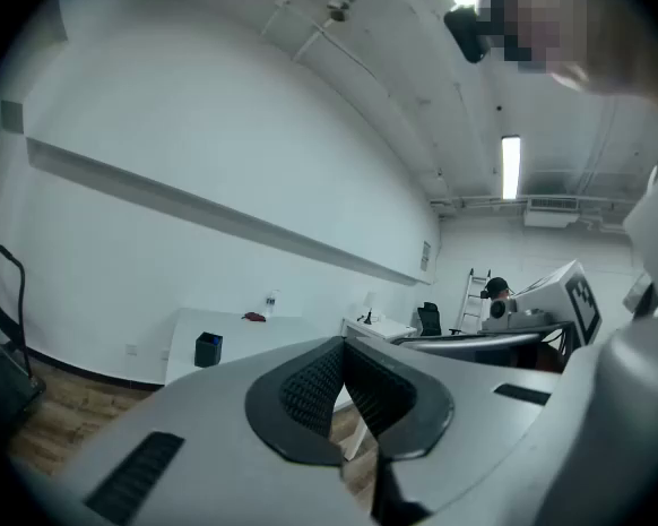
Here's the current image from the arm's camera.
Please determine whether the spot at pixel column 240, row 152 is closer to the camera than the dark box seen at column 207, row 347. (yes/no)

No

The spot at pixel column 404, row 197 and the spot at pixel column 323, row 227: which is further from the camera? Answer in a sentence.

Given the spot at pixel column 404, row 197 and the spot at pixel column 323, row 227, the farther one from the lens is the spot at pixel column 404, row 197.

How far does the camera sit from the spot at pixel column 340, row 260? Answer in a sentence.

The spot at pixel column 340, row 260 sits 1.56 m from the camera.

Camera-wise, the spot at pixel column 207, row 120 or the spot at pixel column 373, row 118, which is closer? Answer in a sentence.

Of the spot at pixel column 207, row 120 and the spot at pixel column 373, row 118, the camera is closer to the spot at pixel column 207, row 120.

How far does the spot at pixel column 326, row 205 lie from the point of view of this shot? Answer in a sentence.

The spot at pixel column 326, row 205 is at a depth of 1.22 m.

